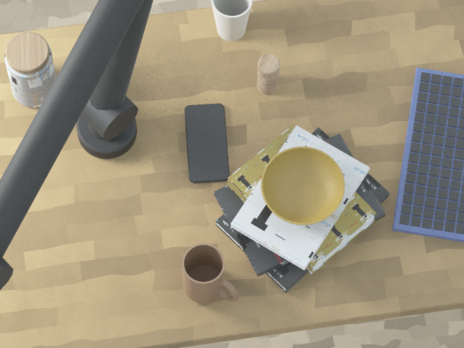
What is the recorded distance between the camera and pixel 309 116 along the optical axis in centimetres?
324.3

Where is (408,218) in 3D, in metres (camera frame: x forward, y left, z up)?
(3.156, -0.295, -0.074)

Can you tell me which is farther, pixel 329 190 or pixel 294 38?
pixel 294 38

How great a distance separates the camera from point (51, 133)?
277.9 cm

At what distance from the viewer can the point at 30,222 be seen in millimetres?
3165

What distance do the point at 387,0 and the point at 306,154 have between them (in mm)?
384

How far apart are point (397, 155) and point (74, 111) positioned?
67.4 cm

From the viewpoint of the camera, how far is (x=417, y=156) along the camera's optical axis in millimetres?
3198

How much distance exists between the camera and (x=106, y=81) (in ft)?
9.907

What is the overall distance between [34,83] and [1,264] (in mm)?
462

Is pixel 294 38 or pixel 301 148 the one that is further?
pixel 294 38

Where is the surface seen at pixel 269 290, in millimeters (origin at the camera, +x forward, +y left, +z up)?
(3125, -62, -192)

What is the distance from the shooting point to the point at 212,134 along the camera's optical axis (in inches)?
126.75

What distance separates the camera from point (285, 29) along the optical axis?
330.4 centimetres

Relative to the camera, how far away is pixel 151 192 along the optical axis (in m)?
3.188

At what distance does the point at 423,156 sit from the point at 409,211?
4.07 inches
